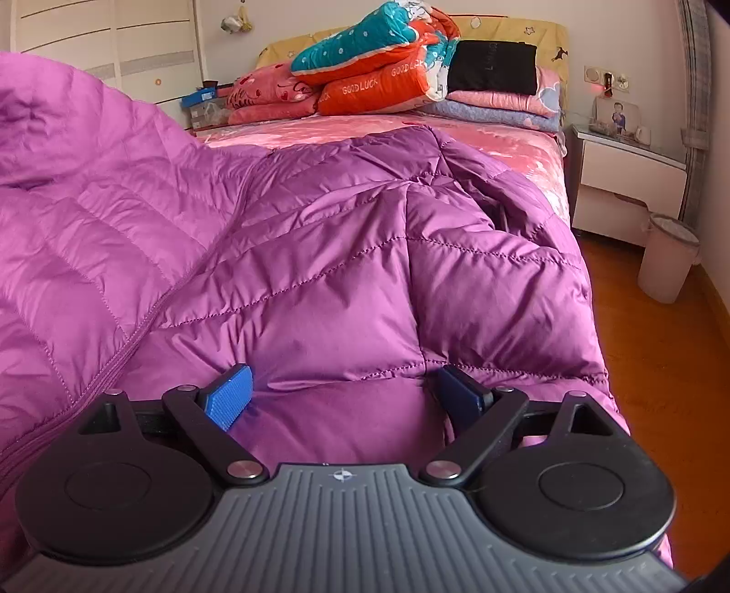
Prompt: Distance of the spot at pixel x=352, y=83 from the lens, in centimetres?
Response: The depth is 114.0cm.

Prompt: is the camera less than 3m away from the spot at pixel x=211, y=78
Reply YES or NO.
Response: YES

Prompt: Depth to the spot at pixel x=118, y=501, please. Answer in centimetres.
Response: It's roughly 3.9cm from the lens.

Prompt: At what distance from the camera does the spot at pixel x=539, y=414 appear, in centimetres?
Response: The camera is 7.9cm from the spot at pixel x=539, y=414.

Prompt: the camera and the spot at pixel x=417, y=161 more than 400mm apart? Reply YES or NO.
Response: NO

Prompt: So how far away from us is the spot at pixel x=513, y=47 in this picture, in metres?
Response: I'd say 0.982m.

